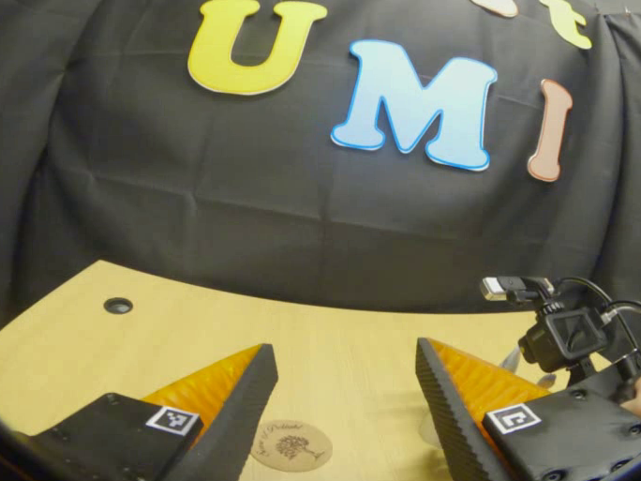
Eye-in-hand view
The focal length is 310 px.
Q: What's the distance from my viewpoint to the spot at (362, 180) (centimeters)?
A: approximately 70.8 cm
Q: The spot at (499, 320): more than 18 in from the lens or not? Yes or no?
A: yes
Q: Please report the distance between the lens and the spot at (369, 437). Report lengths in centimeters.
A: approximately 32.7 cm
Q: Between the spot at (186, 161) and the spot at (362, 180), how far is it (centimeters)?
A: approximately 44.8 cm
